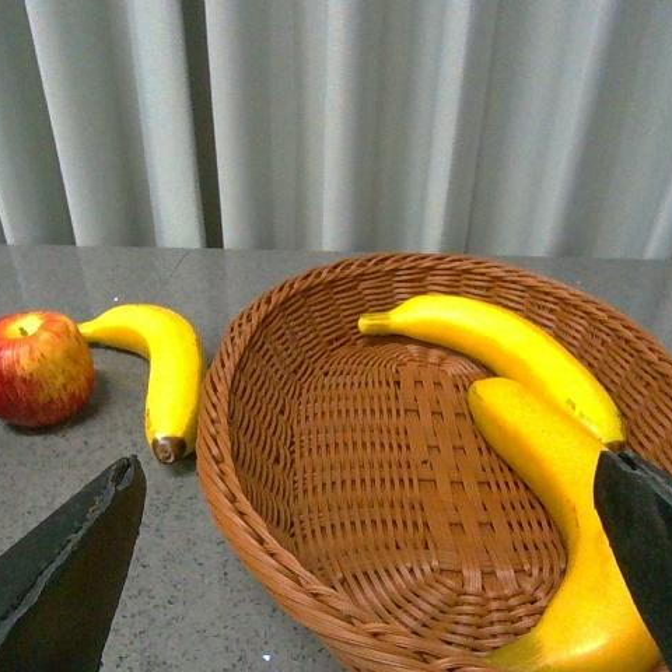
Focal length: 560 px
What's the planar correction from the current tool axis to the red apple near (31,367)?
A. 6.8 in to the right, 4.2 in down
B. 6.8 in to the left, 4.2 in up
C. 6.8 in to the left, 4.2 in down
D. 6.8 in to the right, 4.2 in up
C.
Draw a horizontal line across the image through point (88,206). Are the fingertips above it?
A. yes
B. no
B.
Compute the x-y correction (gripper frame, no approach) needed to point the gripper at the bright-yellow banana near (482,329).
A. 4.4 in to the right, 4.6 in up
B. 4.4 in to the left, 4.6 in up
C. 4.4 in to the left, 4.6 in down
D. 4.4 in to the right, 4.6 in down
D.
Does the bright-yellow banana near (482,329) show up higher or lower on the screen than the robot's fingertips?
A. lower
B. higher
B.
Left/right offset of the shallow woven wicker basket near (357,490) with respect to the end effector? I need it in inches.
0.7 in to the right
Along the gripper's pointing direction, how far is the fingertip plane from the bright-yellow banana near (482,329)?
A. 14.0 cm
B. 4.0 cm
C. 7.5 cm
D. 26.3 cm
D.
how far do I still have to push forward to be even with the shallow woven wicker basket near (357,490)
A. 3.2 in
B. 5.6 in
B.
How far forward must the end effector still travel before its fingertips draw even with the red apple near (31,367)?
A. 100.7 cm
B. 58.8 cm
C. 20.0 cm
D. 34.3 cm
C.
